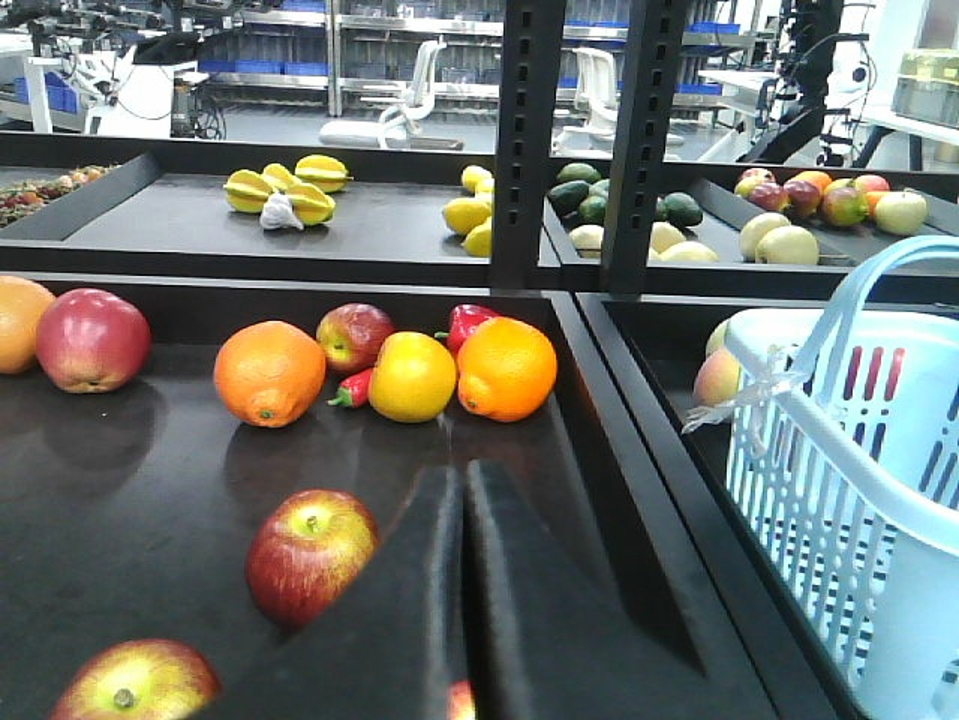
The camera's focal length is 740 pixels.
Is the yellow fruit at x=414, y=371's width bigger than 20 centimetres? No
Please determine how far apart the yellow fruit at x=414, y=371 and the basket at x=844, y=468 are. (in centimetres) Roughly is fine. Write numbers in words. Thirty-five centimetres
